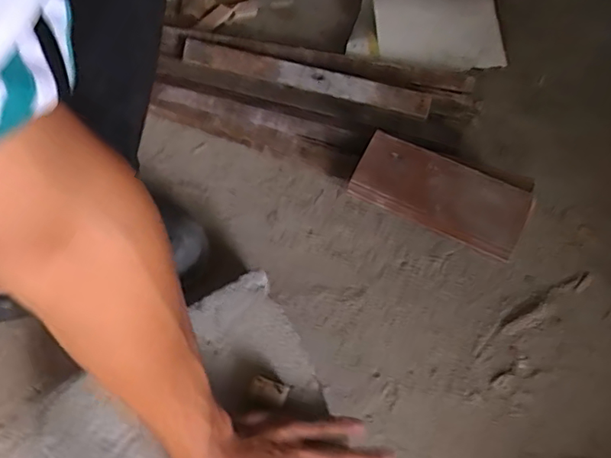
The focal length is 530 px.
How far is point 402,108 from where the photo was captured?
2.321 feet

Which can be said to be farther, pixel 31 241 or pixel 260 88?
pixel 260 88

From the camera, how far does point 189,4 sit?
2.662ft

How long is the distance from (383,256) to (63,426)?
0.38 m

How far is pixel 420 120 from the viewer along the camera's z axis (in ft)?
2.32

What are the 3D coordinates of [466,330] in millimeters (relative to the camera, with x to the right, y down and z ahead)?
(180, 114, 598)

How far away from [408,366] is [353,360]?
60 millimetres

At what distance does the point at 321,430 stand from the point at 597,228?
445 millimetres

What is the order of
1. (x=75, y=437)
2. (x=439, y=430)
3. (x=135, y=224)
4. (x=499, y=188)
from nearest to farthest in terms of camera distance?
(x=135, y=224) < (x=75, y=437) < (x=439, y=430) < (x=499, y=188)

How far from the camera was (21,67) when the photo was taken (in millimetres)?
187

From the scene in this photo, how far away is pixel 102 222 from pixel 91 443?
313 mm

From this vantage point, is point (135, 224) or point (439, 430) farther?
point (439, 430)

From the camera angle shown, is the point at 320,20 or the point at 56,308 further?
the point at 320,20

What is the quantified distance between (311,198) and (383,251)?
4.63 inches

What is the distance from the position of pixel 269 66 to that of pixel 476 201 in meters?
0.33

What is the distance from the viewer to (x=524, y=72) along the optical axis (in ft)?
2.57

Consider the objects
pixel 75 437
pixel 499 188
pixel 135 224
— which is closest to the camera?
pixel 135 224

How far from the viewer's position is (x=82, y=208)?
0.766 ft

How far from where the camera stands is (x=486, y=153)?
69.7 centimetres

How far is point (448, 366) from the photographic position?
577 mm

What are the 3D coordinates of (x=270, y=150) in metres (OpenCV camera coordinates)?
(-0.045, -0.102, 0.697)

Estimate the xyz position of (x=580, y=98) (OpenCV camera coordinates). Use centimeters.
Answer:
(40.0, -19.0, 77.3)

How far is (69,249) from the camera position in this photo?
0.785 feet
